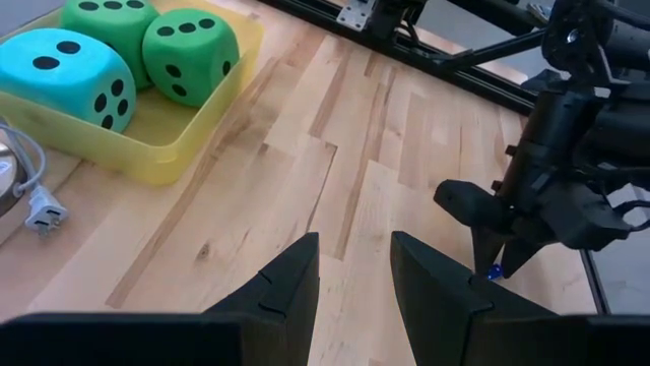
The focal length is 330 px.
A tool is carried from the green die at (190, 50) straight over to the plug at (48, 212). Does it head left or right in the picture?
A) left
B) right
A
Scanning this image left to right, as in English, would you reach the plug at (48, 212) before or after the centre?
A) after
B) before
B
